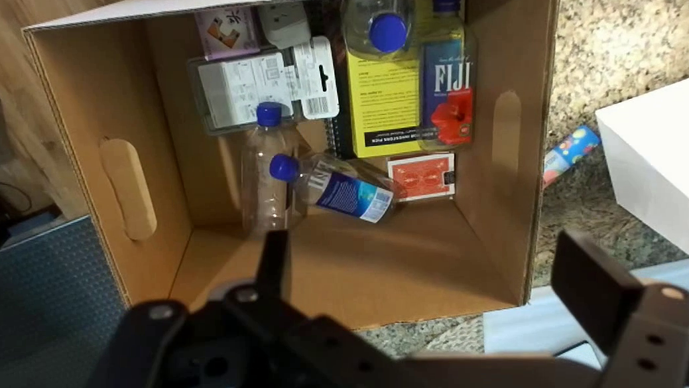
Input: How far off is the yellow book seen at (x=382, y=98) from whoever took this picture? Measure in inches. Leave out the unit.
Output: 23.8
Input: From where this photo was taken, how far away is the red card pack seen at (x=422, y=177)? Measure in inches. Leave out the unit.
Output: 26.8
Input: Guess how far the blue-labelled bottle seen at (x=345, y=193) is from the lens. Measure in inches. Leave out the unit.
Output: 24.8
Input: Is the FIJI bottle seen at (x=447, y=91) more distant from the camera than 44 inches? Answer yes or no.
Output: no
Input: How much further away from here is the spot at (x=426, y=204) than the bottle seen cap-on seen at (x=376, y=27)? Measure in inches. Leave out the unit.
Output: 12.1
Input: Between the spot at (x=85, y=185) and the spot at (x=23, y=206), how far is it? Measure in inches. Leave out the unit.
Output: 58.3
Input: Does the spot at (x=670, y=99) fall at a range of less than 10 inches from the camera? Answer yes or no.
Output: no
